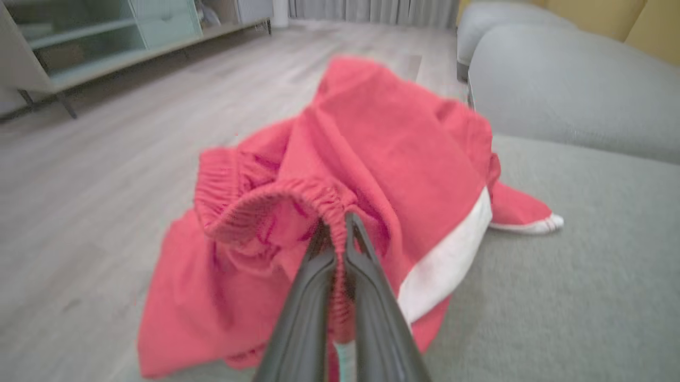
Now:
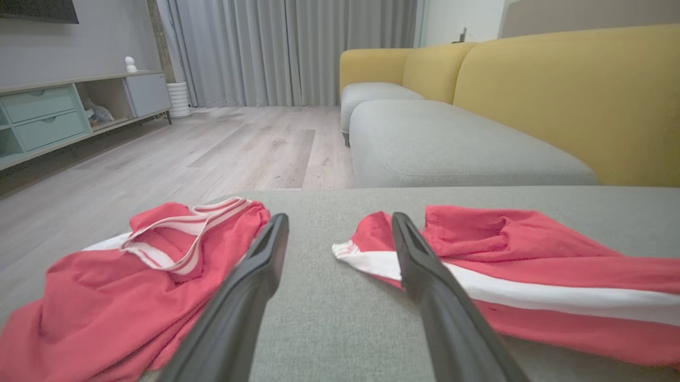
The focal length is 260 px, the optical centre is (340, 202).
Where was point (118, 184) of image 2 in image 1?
[225, 92]
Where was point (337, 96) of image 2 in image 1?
[451, 17]
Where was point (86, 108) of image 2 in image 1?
[197, 9]
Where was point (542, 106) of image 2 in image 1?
out of view
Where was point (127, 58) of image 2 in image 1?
out of view
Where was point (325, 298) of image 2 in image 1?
[559, 297]
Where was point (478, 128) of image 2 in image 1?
out of view
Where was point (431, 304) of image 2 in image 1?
on the gripper
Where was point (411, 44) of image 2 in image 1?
out of view
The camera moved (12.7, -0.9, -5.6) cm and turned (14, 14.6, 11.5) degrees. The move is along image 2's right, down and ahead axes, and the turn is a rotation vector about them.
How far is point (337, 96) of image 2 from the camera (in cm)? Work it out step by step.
In image 1: (451, 17)
Lens distortion: small
Corrected for the turn = (451, 17) rotated by (-14, -14.6, -11.5) degrees = (344, 98)
Disparity in x = 344 - 337 = 7 px, too small to triangulate
Depth ≈ 359.4 cm
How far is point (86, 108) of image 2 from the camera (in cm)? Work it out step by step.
In image 1: (197, 9)
Lens distortion: too large to triangulate
Depth ≈ 188.4 cm
